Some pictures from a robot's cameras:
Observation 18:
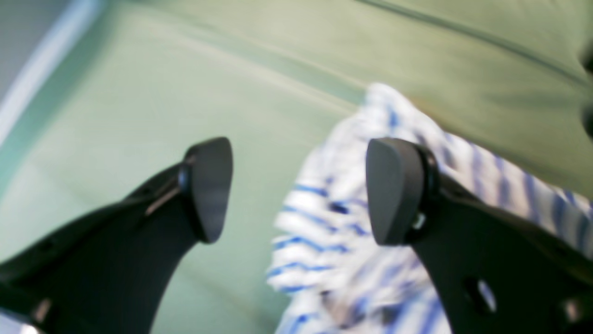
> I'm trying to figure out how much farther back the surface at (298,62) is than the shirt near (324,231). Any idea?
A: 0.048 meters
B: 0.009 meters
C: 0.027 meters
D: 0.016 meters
A
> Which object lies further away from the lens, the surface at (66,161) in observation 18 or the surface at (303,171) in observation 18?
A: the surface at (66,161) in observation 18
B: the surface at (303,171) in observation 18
A
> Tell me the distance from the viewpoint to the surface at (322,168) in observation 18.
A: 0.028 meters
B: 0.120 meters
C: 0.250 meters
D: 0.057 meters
C
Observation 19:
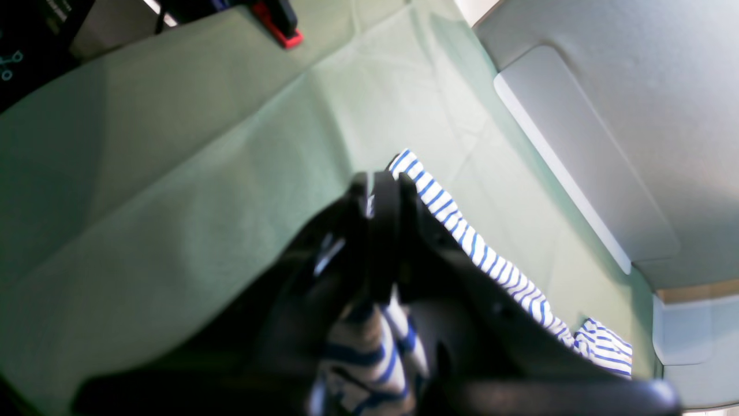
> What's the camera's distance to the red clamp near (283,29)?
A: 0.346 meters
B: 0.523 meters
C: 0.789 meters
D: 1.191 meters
A
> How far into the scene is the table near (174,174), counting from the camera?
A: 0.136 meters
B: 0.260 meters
B
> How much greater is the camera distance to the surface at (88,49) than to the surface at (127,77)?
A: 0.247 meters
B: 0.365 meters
B
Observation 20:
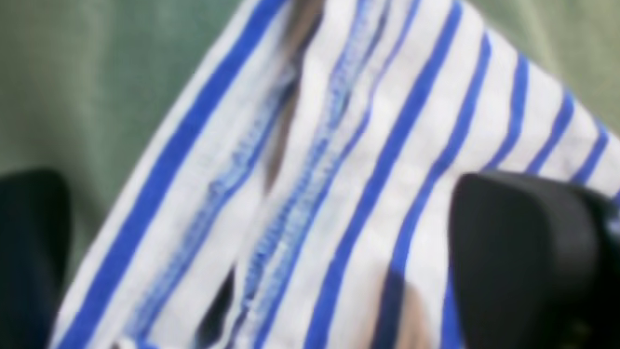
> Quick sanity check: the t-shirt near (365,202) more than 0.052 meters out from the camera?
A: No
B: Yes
B
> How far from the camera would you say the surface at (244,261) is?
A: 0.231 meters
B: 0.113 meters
B
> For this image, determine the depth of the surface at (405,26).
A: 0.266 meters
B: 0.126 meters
B
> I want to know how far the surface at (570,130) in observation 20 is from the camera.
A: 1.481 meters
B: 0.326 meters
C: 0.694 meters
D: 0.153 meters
D
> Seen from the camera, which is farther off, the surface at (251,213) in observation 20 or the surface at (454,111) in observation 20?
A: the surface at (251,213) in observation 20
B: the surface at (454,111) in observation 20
B
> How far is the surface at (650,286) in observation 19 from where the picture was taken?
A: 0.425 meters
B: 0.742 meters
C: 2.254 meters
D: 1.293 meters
B
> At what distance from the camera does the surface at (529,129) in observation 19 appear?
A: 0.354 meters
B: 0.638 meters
B
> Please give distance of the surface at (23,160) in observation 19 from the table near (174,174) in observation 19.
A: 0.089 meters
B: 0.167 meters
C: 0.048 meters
A
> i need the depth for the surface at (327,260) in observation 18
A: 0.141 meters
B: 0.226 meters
B
